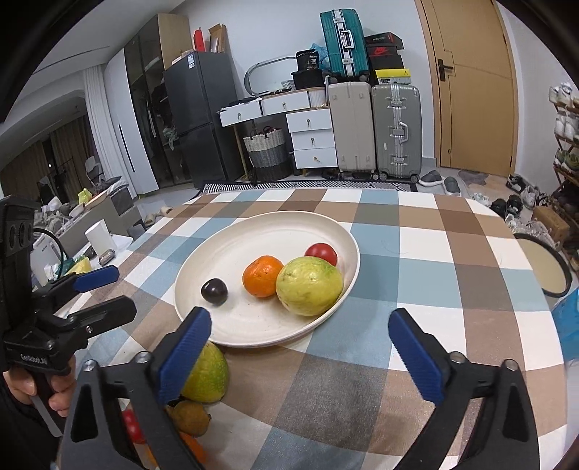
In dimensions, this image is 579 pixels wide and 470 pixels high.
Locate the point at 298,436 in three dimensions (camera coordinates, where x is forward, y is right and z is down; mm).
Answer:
(107, -1, 121)

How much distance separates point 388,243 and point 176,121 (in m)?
2.383

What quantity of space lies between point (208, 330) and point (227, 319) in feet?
0.312

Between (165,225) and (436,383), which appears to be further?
(165,225)

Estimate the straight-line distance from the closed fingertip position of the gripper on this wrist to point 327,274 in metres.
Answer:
0.044

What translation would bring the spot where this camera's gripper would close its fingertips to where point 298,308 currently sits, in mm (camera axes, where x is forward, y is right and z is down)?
(30, -2, 6)

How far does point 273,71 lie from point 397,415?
231.3 centimetres

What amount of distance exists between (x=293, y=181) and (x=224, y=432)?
180.1 cm

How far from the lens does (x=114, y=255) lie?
1.826ft

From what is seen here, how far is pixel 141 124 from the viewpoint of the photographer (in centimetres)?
189.3

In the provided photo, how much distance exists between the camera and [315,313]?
0.535 feet

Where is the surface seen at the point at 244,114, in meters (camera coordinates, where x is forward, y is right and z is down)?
(1.521, -0.456, -1.098)

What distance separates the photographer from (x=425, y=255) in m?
0.221

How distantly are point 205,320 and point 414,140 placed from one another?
1625 mm

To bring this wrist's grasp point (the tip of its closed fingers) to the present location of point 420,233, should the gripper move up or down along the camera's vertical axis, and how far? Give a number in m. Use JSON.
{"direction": "up", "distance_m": 0.058}

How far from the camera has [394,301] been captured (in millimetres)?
183

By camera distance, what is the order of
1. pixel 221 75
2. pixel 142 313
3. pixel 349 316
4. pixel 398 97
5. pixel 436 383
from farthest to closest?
pixel 221 75
pixel 398 97
pixel 142 313
pixel 349 316
pixel 436 383

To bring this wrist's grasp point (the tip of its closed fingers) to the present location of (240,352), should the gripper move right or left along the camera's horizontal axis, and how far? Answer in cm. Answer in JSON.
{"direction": "left", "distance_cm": 5.2}

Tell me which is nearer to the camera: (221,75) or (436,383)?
(436,383)

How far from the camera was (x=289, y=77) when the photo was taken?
1.567m

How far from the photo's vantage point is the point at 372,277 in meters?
0.212

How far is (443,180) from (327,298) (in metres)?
1.636

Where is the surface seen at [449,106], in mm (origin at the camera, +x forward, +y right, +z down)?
(1304, 1304, -1262)

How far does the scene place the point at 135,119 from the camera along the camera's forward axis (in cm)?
186.0

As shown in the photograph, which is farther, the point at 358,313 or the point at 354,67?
the point at 354,67

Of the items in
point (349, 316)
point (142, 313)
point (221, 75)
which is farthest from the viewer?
point (221, 75)

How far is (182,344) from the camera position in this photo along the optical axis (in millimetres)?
78
